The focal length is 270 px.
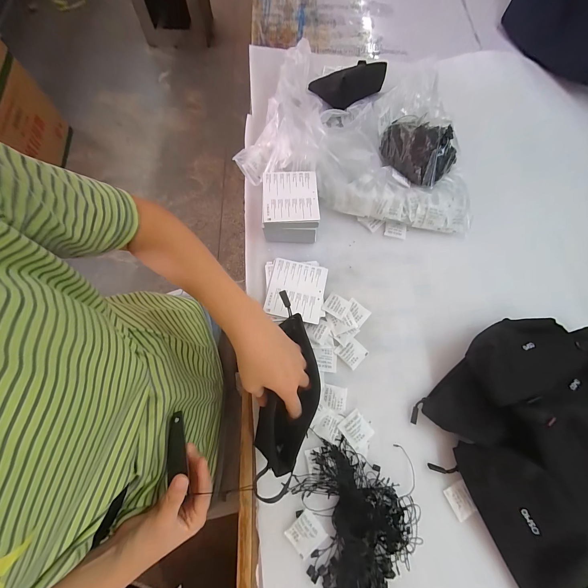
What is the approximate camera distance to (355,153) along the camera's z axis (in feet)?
1.455

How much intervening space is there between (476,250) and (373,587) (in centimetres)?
52.7

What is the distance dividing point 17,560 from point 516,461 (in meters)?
0.498

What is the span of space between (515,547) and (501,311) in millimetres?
325

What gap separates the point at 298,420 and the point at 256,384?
0.075 m

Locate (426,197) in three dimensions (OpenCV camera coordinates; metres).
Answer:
(0.239, -0.173, 0.479)

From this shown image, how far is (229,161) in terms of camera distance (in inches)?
60.35

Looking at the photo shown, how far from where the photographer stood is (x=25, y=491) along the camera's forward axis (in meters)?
0.185

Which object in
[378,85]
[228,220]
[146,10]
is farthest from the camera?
[146,10]

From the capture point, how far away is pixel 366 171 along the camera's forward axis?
18.10 inches

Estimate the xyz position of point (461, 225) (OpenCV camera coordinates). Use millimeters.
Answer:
(312, -128, 497)

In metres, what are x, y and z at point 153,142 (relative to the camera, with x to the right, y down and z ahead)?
(-0.889, -0.957, 1.681)

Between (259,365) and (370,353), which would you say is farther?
(370,353)

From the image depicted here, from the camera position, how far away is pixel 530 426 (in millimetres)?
333

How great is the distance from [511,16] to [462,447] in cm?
114.9

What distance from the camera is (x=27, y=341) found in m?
0.187

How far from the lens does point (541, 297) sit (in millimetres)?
485

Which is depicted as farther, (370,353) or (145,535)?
(370,353)

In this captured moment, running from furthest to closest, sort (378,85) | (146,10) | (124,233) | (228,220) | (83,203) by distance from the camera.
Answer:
1. (146,10)
2. (228,220)
3. (378,85)
4. (124,233)
5. (83,203)

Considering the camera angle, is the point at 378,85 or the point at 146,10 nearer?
the point at 378,85

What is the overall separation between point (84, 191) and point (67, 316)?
12.1 centimetres

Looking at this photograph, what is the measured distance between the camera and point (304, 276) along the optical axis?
0.448 m

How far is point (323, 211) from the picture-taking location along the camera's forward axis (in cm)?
50.5
